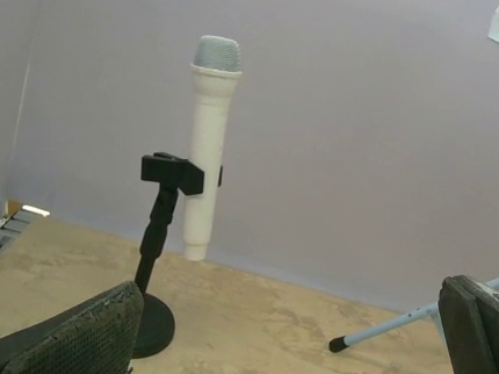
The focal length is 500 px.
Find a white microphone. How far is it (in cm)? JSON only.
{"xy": [216, 64], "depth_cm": 46.8}
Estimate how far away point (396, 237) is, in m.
0.840
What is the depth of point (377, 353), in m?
0.744
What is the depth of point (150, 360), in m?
0.567
